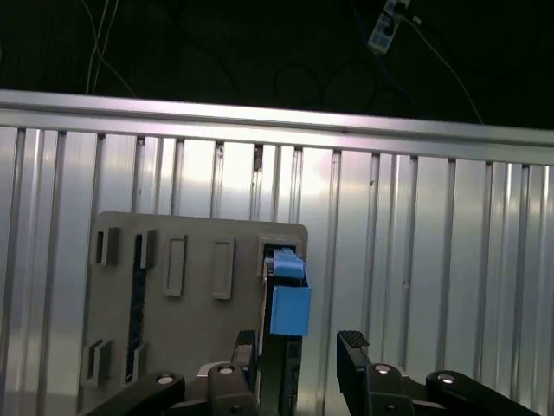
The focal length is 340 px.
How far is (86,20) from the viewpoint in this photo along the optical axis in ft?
3.914

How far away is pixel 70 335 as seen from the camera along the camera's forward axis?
1.110 ft

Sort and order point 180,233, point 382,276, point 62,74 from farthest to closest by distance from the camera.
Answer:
point 62,74 > point 382,276 > point 180,233

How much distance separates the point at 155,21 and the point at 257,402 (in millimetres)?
1386

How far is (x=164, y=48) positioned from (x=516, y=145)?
1175 millimetres

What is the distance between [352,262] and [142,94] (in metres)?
1.104

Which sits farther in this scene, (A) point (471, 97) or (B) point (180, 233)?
(A) point (471, 97)

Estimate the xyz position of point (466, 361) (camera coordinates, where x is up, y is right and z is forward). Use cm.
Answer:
(-15.3, 19.6, 34.9)

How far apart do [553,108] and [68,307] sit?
1594 mm

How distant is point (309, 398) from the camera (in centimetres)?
34.3

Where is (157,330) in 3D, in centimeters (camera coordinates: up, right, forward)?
(-11.5, -11.6, 33.3)

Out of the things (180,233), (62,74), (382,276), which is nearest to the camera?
(180,233)

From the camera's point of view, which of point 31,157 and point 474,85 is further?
point 474,85

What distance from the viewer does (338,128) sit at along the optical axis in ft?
1.159

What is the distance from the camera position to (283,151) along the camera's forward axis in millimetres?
350

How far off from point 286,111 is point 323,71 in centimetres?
95.3

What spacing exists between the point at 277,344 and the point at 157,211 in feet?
0.684

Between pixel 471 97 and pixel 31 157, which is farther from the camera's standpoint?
pixel 471 97

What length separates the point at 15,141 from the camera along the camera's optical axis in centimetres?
34.2

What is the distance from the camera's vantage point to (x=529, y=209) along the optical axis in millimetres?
355

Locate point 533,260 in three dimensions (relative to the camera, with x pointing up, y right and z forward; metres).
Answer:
(-0.049, 0.269, 0.354)

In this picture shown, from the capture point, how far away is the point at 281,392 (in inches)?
7.44

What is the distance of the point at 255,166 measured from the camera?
35.2 centimetres
